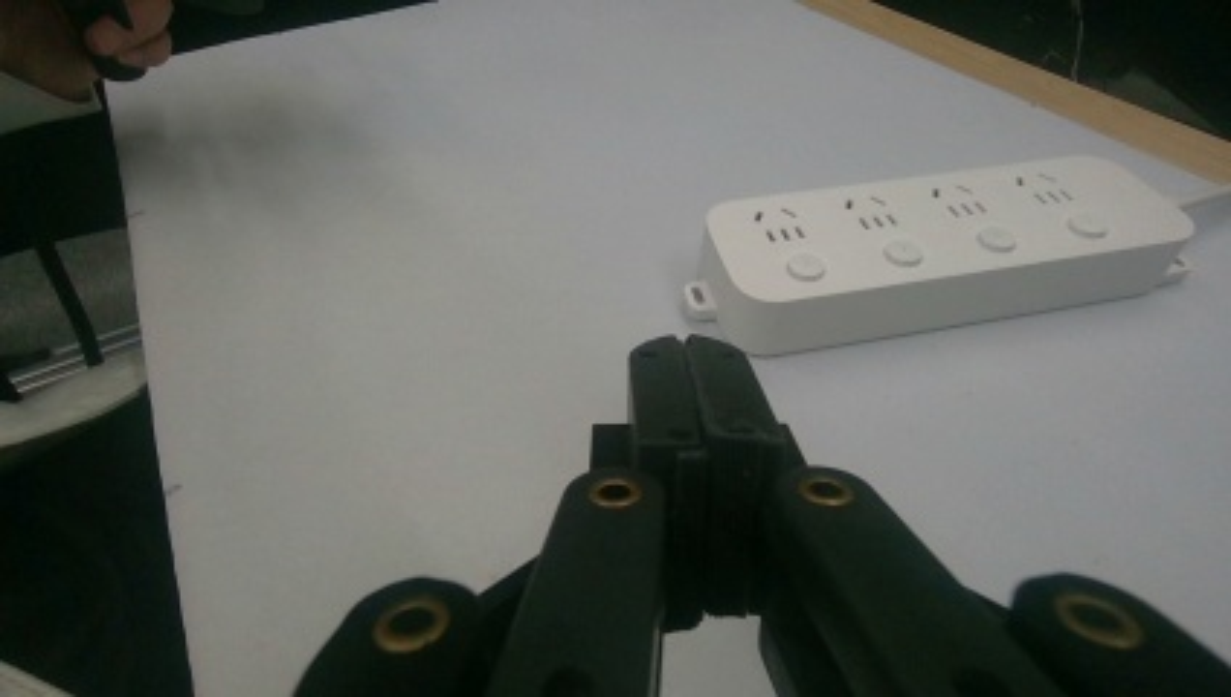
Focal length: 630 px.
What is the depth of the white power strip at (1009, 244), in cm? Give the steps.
Real span: about 21.3 cm
Edges: (686, 286), (1190, 221)
Span in pixels = sqrt((1190 - 686)^2 + (286 - 221)^2) = 508 px
Depth = focal length * real span / span in pixels = 630 * 21.3 / 508 = 26.4 cm
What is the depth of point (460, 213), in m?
0.331
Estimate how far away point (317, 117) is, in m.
0.404
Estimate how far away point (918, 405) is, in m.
0.242
